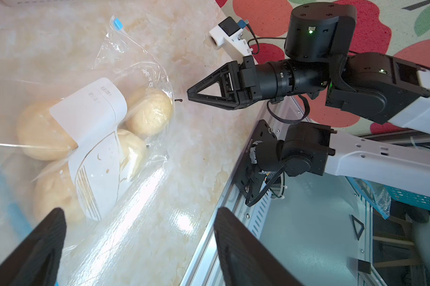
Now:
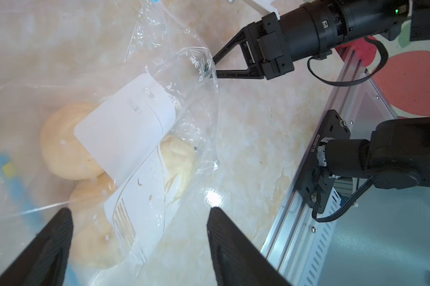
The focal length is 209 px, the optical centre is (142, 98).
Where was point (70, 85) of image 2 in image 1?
[43, 88]
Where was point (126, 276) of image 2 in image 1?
[85, 250]
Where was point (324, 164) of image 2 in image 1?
[255, 162]
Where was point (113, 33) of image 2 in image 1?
[82, 49]
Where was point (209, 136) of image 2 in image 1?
[160, 135]
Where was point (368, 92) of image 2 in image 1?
[291, 107]
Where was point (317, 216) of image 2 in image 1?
[250, 205]
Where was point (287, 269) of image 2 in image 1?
hidden
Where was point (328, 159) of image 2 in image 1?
[258, 157]
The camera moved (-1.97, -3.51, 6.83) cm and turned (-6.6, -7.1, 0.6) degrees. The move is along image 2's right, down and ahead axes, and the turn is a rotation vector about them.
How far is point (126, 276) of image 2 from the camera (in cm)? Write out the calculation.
In image 1: (85, 250)
Lens distortion: small, but non-square pixels can throw off triangulation
Depth by eye ~ 24.3 cm
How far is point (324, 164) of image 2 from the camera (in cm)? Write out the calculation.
In image 1: (255, 162)
Lens distortion: small, but non-square pixels can throw off triangulation
Depth by eye ~ 38.6 cm
